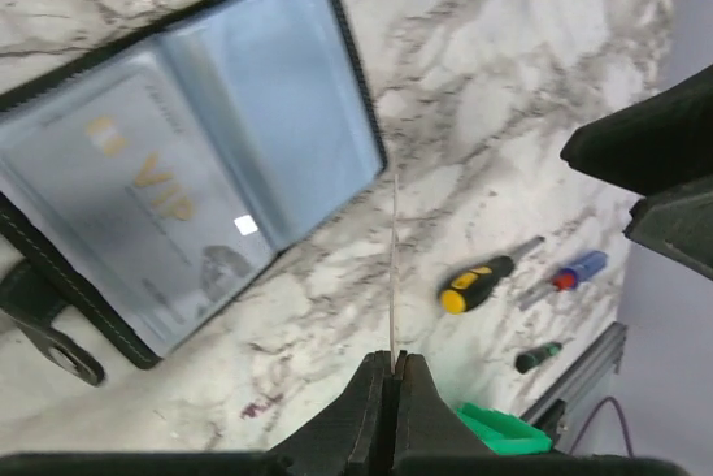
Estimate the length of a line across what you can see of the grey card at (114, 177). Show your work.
True size ≈ 9.5 cm
Endpoints: (58, 89), (206, 319)
Size in the image = sqrt((206 - 58)^2 + (319 - 89)^2) = 274 px
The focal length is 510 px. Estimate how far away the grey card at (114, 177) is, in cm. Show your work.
Distance from the camera = focal length * true size / size in the image = 510 * 9.5 / 274 = 17.7 cm
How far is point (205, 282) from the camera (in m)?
0.21
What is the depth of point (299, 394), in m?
0.28
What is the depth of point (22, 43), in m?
0.15
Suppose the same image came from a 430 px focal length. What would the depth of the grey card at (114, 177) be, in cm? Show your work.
Distance from the camera = focal length * true size / size in the image = 430 * 9.5 / 274 = 14.9 cm
